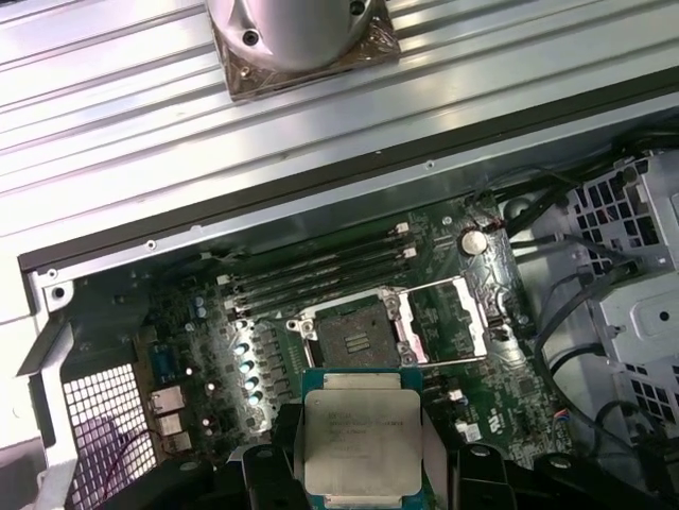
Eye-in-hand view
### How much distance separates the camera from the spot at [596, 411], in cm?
Roughly 34.5 cm

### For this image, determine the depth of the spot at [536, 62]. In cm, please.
Roughly 37.5 cm

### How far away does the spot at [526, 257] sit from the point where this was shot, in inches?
Roughly 14.1 in

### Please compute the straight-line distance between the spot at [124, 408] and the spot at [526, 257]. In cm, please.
Roughly 33.1 cm

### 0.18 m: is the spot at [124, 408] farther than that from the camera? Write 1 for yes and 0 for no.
1

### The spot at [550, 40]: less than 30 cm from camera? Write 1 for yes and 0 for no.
0

